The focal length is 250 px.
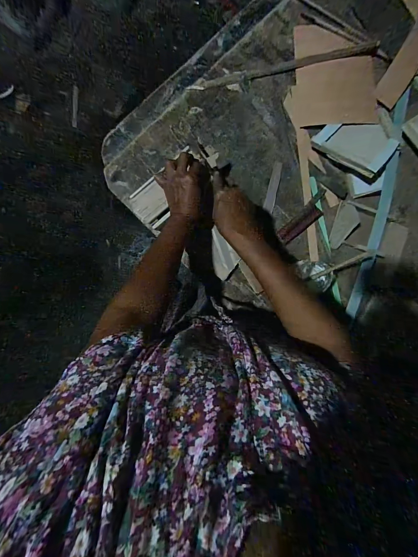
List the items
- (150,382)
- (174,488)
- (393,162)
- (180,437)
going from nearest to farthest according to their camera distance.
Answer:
(174,488) → (180,437) → (150,382) → (393,162)

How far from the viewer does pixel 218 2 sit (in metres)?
0.495

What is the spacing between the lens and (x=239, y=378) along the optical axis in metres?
0.224

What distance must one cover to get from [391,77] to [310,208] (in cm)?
33.2

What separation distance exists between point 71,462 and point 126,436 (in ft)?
0.106

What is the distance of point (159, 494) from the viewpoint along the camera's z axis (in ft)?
0.490

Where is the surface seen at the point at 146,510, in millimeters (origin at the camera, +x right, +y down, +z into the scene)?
(-33, 125, 142)

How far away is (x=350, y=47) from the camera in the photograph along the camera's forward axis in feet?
1.634

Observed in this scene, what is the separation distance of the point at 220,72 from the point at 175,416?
0.648 m

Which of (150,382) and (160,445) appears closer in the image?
(160,445)

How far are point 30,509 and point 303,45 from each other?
2.593 feet

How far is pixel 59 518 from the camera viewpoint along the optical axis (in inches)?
5.69

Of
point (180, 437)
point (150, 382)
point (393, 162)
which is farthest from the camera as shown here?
point (393, 162)

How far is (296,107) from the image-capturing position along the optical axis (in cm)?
51.5

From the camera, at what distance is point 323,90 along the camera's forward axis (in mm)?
520

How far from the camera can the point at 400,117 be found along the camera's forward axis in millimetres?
507

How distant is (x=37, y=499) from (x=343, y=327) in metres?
0.537

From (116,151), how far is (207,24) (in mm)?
344

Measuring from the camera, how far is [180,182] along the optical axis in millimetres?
421

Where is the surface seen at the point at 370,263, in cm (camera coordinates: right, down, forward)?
(33.5, -3.1, 49.4)

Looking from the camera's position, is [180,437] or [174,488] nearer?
[174,488]

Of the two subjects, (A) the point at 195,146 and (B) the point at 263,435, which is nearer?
(B) the point at 263,435

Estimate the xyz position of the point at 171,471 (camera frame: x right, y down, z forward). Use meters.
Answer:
(-0.023, 0.119, 0.160)
